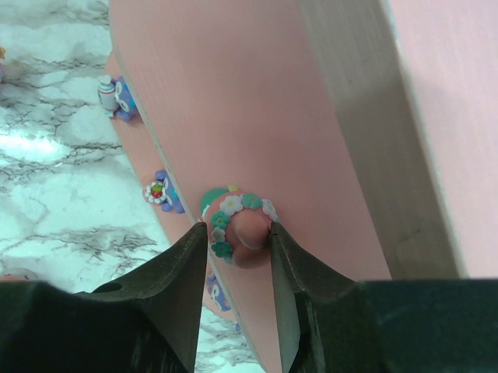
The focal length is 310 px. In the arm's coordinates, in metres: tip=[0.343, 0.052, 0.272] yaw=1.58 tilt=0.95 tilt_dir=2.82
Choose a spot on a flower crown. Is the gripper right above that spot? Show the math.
Flower crown: pixel (244, 229)
Spot straight below the gripper: (236, 227)
Error right in the picture: about 0.004 m
Error up in the picture: about 0.000 m
Picture right, in the arm's axes = (cos(yaw), sin(yaw)) = (cos(1.58), sin(1.58)) = (-0.009, 1.000)
Picture up, in the arm's axes = (-sin(yaw), cos(yaw)) = (-1.000, -0.009)
Move = error right * picture right + error up * picture up = 0.004 * (-0.009, 1.000) + 0.000 * (-1.000, -0.009) = (0.000, 0.004) m
New position = tip + move = (0.343, 0.052) + (0.000, 0.004) = (0.343, 0.056) m
Length of the move = sqrt(0.000^2 + 0.004^2) = 0.004 m
Lined up (within 0.02 m)? 0.004 < 0.02, so yes
